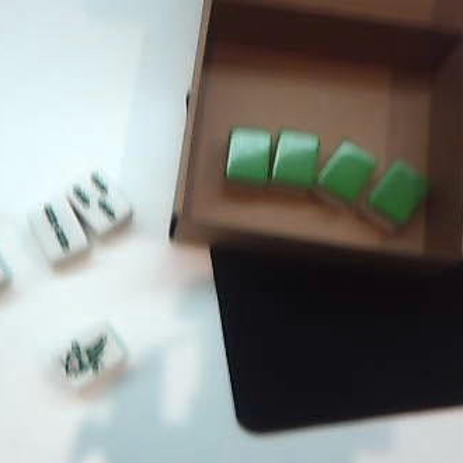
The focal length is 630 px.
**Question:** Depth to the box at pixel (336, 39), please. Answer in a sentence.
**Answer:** Seen from the camera, the box at pixel (336, 39) lies at a depth of 509 mm.

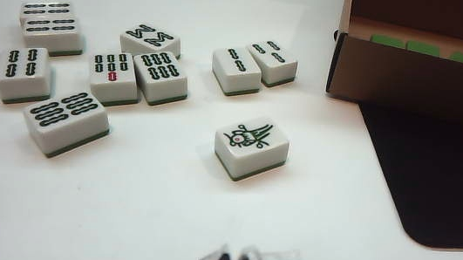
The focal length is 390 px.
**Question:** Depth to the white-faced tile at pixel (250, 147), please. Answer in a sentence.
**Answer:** Seen from the camera, the white-faced tile at pixel (250, 147) lies at a depth of 264 mm.

